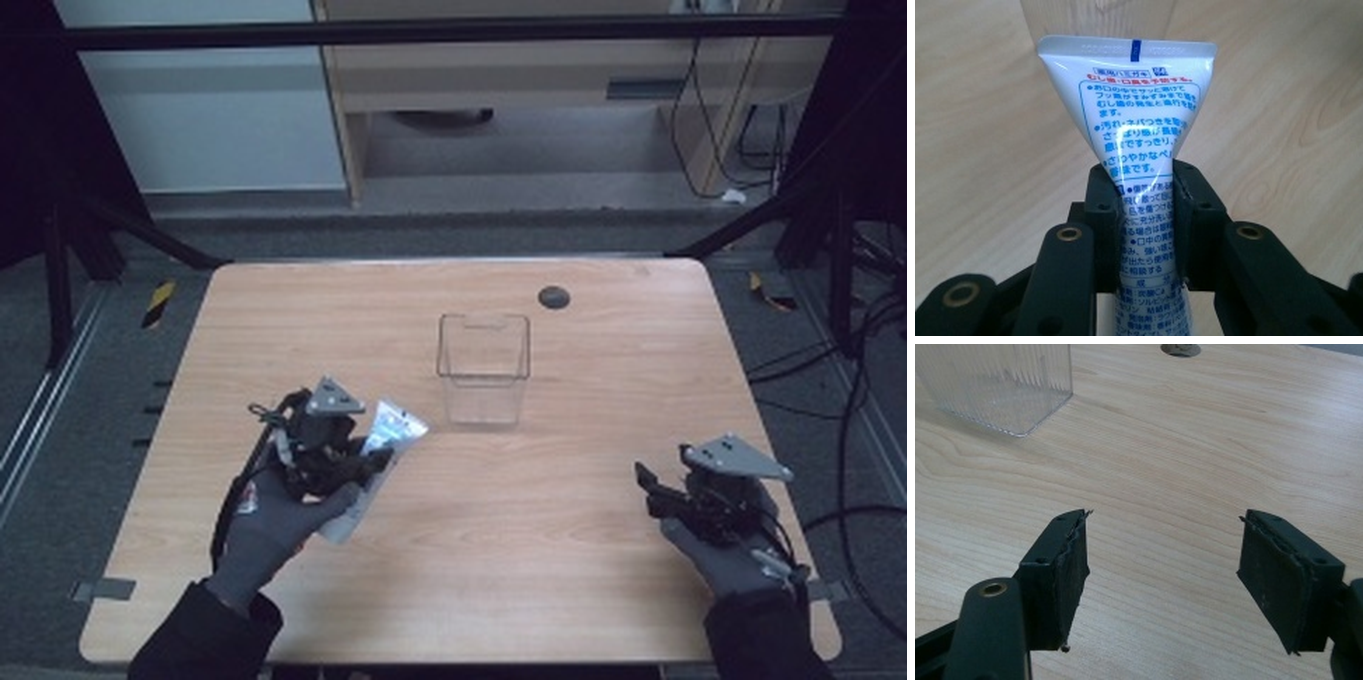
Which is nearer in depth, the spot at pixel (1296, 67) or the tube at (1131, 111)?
The tube at (1131, 111)
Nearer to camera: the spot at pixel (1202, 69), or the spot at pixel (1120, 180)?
The spot at pixel (1120, 180)
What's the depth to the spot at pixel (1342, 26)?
Roughly 13.8 inches
